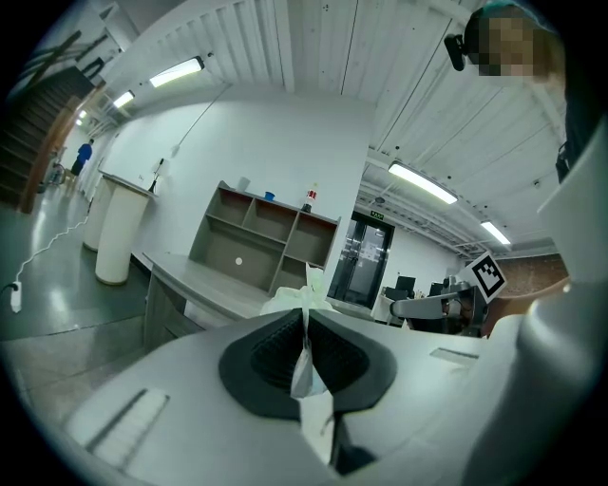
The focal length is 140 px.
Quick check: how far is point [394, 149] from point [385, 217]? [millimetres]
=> about 1943 mm
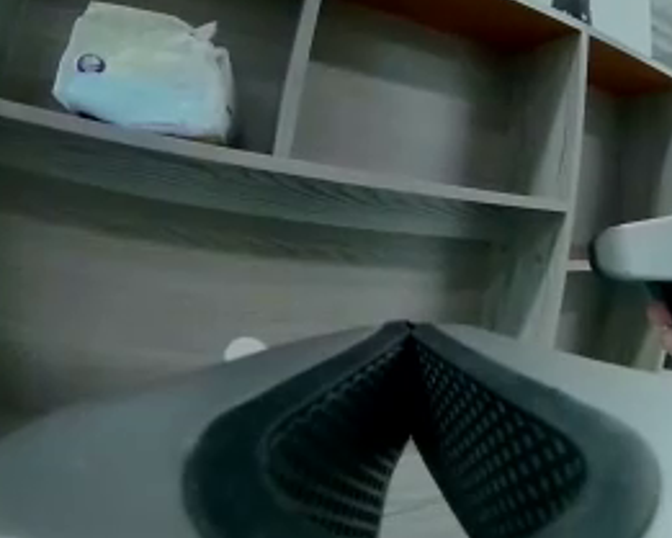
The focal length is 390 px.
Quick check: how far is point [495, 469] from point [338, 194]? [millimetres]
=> about 361 mm
